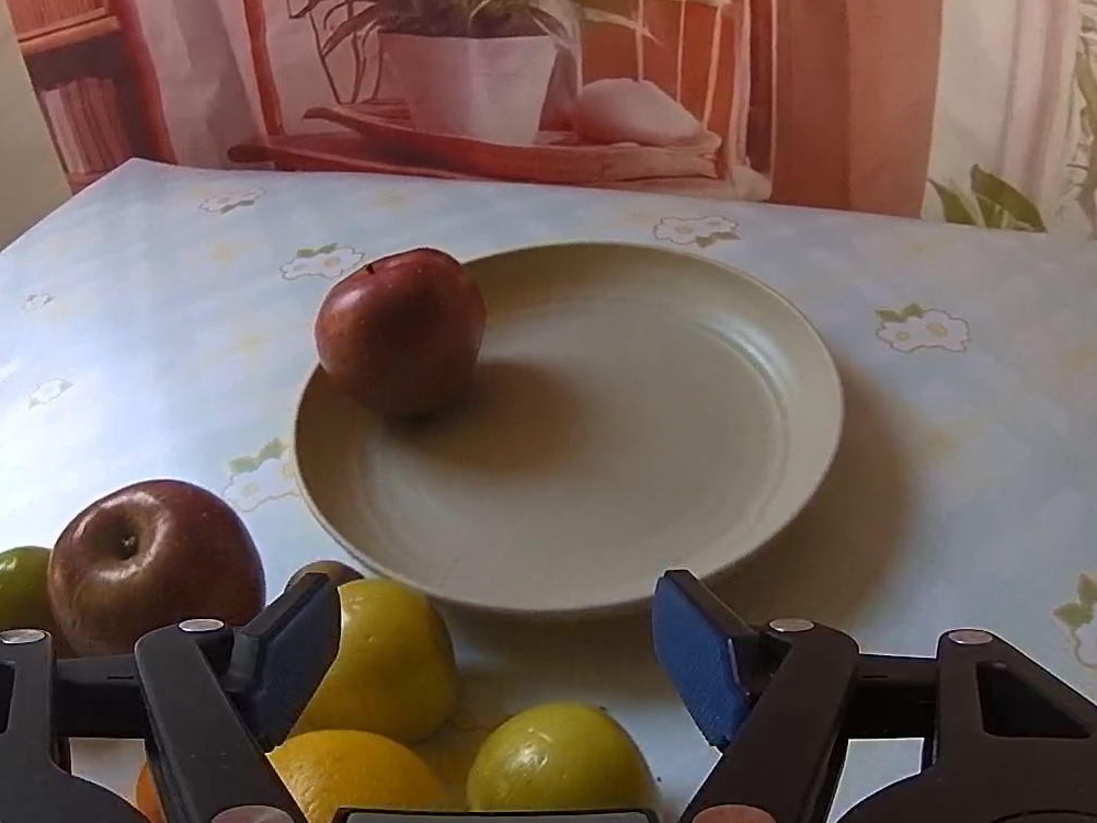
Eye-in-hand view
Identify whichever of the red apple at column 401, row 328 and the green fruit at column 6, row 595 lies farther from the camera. The red apple lies farther out.
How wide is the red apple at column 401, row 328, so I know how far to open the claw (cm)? I'd say 6.3 cm.
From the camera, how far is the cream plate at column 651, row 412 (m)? Estimated at 0.302 m.
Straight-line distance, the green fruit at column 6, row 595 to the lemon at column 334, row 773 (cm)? About 13.9 cm apart.
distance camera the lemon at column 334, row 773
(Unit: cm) It's about 16.0 cm away.
